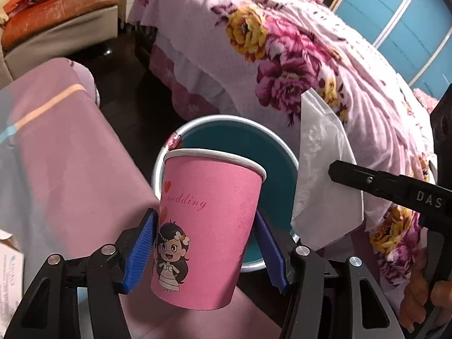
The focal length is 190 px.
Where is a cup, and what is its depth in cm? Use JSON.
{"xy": [210, 189], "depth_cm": 9.2}
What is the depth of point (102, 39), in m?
0.79
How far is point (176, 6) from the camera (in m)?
0.37
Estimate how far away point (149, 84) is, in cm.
94.0
